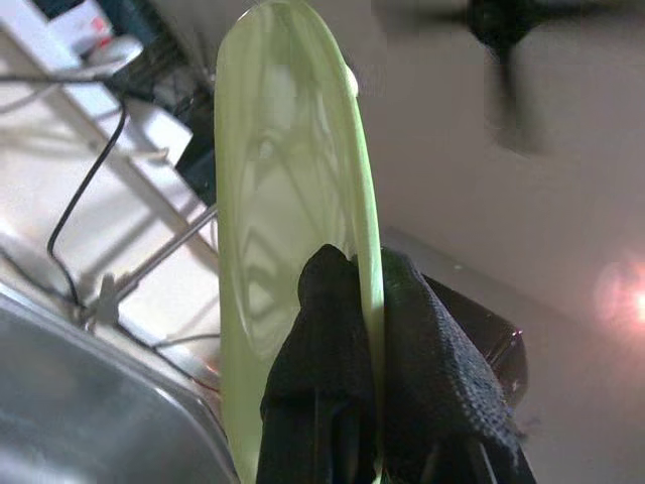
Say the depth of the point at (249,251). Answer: 17.4 centimetres
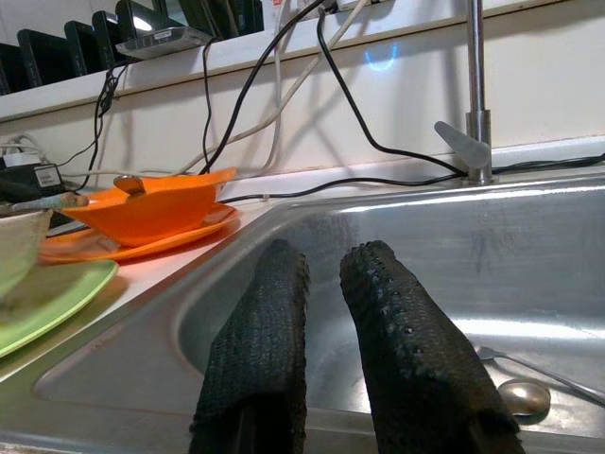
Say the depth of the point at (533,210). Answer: 41.1 centimetres
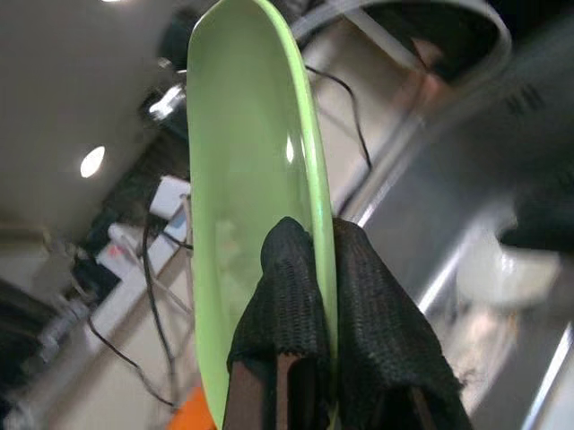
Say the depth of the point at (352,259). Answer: 7.1 centimetres
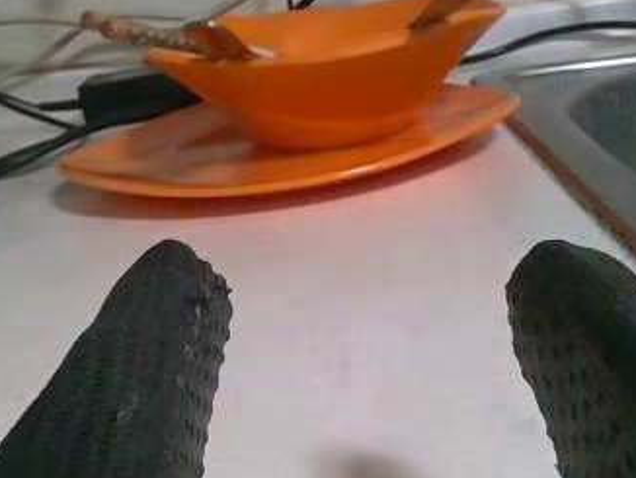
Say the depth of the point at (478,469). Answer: 16.2 centimetres
